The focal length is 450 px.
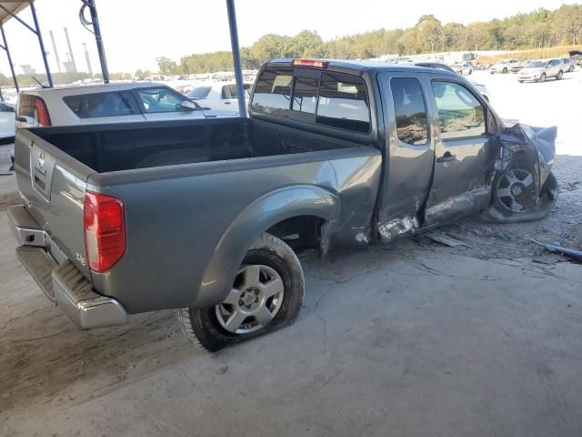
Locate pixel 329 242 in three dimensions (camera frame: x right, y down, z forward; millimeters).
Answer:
(306, 190, 3568)

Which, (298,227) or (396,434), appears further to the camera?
(298,227)

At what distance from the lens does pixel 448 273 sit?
13.5 feet

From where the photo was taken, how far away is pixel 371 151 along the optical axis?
3488 millimetres

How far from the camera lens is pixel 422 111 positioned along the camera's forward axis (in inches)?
155

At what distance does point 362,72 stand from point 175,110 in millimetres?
5418

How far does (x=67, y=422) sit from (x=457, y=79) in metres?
4.19

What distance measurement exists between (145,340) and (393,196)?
2.26 metres

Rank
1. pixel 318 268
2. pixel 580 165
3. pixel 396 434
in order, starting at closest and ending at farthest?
pixel 396 434, pixel 318 268, pixel 580 165

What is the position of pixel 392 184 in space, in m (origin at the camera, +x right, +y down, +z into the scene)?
(0.84, -0.28, 3.74)

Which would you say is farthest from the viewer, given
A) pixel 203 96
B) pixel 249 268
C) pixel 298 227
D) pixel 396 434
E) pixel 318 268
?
pixel 203 96

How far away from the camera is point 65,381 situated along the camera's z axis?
2852 millimetres

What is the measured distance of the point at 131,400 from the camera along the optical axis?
2.68m

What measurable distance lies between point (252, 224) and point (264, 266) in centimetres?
40

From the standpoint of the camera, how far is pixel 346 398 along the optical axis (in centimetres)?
266

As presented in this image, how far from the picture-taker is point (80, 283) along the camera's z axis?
8.39 feet

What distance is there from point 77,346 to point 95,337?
135mm

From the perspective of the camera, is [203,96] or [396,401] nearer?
[396,401]

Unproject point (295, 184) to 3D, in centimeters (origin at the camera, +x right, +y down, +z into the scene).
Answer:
(3, -23, 300)

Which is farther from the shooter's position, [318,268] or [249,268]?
[318,268]

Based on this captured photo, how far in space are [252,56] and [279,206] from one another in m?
74.3

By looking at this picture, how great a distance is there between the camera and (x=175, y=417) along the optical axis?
2.55 metres

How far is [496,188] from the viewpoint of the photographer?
5.10m
